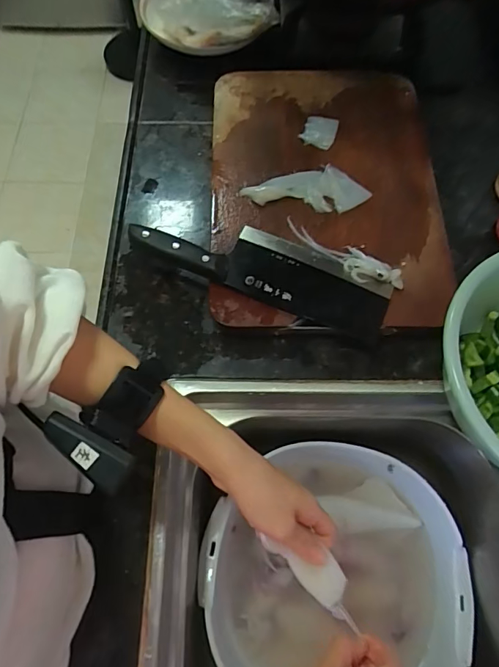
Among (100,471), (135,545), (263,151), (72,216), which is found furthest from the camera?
(72,216)

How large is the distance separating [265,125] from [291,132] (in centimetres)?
3.4

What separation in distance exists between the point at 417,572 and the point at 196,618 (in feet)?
0.866

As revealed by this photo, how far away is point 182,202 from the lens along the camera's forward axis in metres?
0.547

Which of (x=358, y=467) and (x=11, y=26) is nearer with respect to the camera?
(x=358, y=467)

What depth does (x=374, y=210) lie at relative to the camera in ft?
1.705

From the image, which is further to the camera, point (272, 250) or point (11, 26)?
point (11, 26)

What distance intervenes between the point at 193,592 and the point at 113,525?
143 millimetres

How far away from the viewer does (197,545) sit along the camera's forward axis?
1.609 feet

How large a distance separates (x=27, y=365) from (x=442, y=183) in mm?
547

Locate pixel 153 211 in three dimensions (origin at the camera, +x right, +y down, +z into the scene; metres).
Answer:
(-0.120, -0.152, 0.540)

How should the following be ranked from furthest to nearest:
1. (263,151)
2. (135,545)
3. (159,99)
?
(159,99)
(263,151)
(135,545)

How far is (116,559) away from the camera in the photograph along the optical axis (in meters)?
0.397

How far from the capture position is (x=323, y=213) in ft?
1.702

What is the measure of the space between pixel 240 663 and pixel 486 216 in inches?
24.24

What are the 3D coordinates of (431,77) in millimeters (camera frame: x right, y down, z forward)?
(268, -376, 637)

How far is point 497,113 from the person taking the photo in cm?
61.3

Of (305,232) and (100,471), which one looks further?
(305,232)

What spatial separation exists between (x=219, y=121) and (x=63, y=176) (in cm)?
110.8

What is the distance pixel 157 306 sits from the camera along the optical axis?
494 millimetres

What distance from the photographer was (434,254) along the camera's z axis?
1.659ft

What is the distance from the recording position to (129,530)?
0.407m

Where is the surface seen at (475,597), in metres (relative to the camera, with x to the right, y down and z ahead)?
(0.251, 0.293, 0.489)
